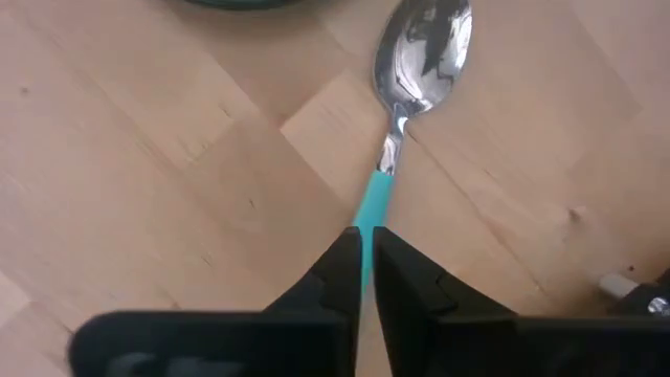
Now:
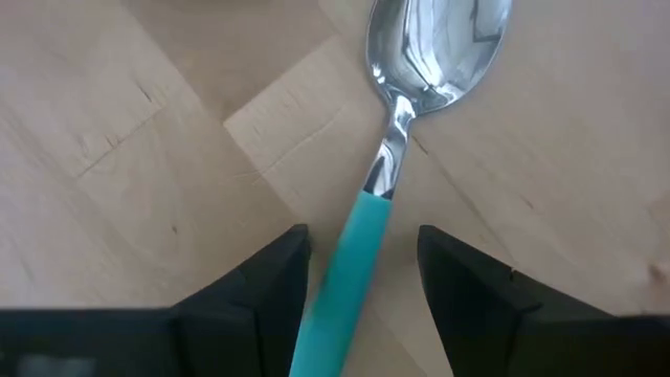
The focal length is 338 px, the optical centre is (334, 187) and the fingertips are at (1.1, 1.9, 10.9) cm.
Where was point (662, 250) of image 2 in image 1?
[577, 199]
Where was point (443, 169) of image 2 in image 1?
[428, 151]
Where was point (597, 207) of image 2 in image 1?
[534, 173]
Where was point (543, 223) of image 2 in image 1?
[498, 185]
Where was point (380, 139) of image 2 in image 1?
[385, 134]
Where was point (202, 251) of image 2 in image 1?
[271, 217]
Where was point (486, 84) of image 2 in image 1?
[459, 92]
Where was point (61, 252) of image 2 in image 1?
[177, 222]
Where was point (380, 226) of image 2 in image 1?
[386, 190]
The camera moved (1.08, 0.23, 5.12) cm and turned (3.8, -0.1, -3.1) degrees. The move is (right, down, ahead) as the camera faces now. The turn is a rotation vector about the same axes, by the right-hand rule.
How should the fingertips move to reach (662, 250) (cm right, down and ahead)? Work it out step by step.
Same point in image 1: (577, 199)
Lens distortion: small
Without the rotation = (577, 199) rotated by (-3.8, 0.1, 3.1) degrees = (578, 235)
Shift in x = 578 - 662 = -84 px
Pixels from centre = 578 - 334 = 244 px
Depth = (focal length × move right - pixels from centre × move ahead) / shift = (338 × 1.08 - 244 × 5.12) / (-84) = (365.04 - 1249.28) / (-84) = -884.24 / (-84) = 10.5 cm
Right of the camera = (x - centre x) × depth / focal length = (662 - 334) × 10.5 / 338 = 10.2 cm
Down from the camera = (y - centre y) × depth / focal length = (250 - 187) × 10.5 / 338 = 2.0 cm
Offset = (right, down, depth) - fingertips = (10.2, 2.0, 10.5) - (1.1, 1.9, 10.9) = (9.1, 0.1, -0.4) cm
Between the fingers? no
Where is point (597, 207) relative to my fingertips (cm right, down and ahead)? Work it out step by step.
Same point in image 1: (534, 173)
Lens distortion: small
Without the rotation = (534, 173) rotated by (-3.8, 0.1, 3.1) degrees = (535, 206)
Shift in x = 535 - 597 = -62 px
Pixels from centre = 535 - 334 = 201 px
Depth = (focal length × move right - pixels from centre × move ahead) / shift = (338 × 1.08 - 201 × 5.12) / (-62) = (365.04 - 1029.12) / (-62) = -664.08 / (-62) = 10.7 cm
Right of the camera ≈ 8.5 cm
Down from the camera ≈ 0.7 cm
Offset = (right, down, depth) - fingertips = (8.5, 0.7, 10.7) - (1.1, 1.9, 10.9) = (7.4, -1.2, -0.2) cm
Between the fingers? no
